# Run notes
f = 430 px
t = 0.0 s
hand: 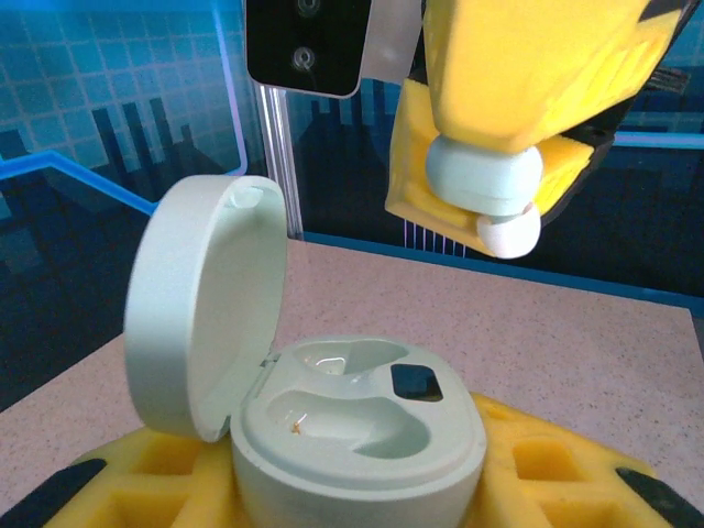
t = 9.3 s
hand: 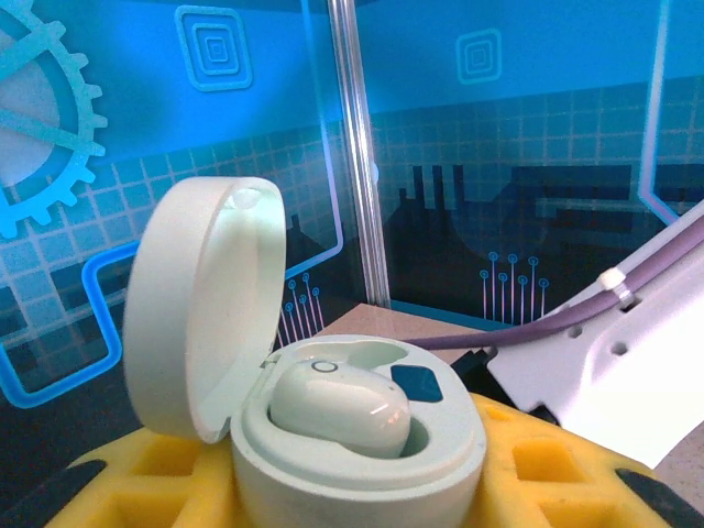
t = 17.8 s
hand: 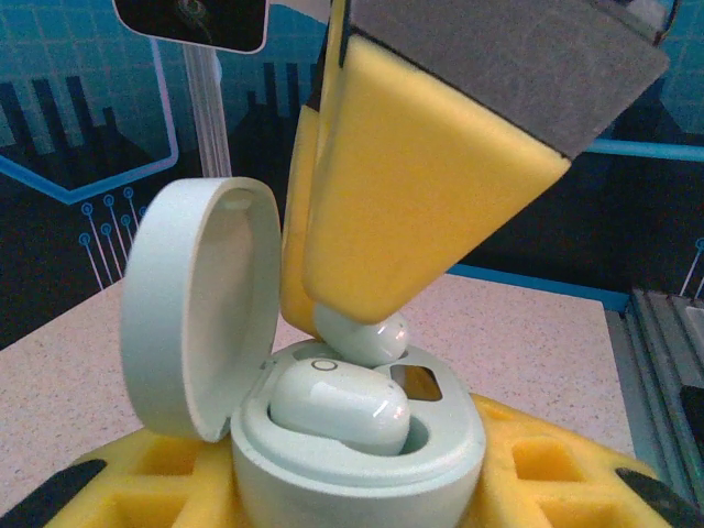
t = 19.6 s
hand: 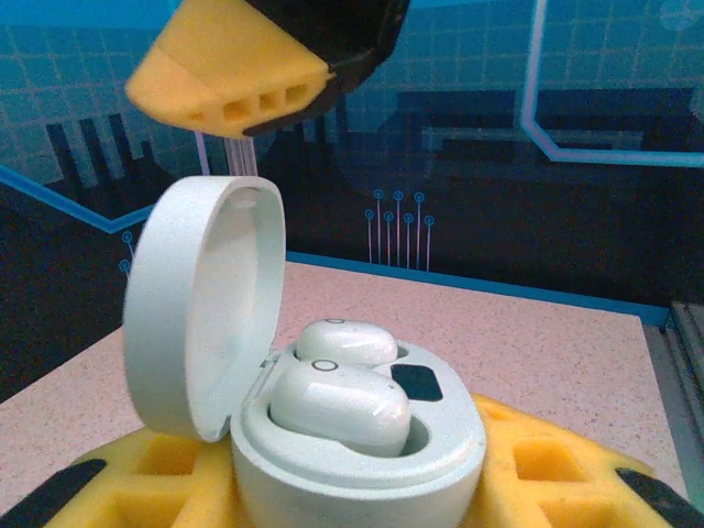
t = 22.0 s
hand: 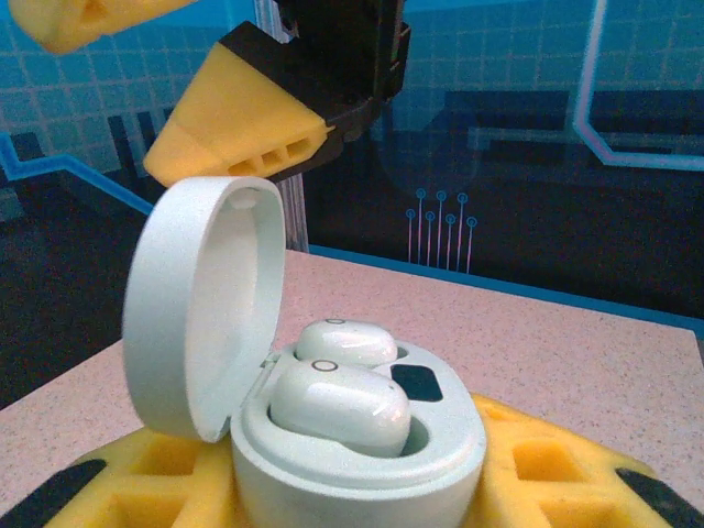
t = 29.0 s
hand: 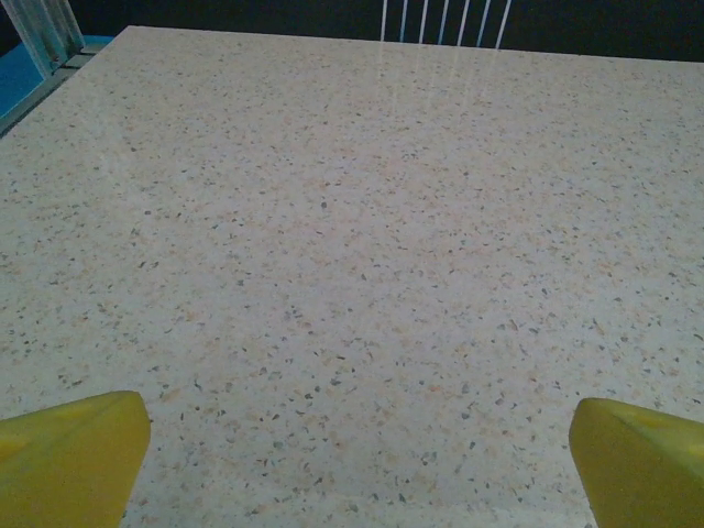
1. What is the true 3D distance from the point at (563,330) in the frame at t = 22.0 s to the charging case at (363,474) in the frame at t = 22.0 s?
About 0.592 m.
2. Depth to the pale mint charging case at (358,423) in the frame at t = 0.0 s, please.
About 0.068 m.
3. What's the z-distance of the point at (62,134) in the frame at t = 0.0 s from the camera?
About 0.503 m.
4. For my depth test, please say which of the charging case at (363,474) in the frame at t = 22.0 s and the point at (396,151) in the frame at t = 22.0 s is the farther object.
The point at (396,151) in the frame at t = 22.0 s.
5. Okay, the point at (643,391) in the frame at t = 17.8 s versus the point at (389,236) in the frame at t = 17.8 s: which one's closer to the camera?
The point at (389,236) in the frame at t = 17.8 s.
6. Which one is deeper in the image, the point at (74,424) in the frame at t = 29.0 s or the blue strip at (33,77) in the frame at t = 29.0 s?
The blue strip at (33,77) in the frame at t = 29.0 s.
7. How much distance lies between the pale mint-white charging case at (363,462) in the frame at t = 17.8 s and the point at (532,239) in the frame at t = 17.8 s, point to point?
About 0.668 m.
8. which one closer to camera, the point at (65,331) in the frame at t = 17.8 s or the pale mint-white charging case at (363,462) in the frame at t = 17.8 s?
The pale mint-white charging case at (363,462) in the frame at t = 17.8 s.
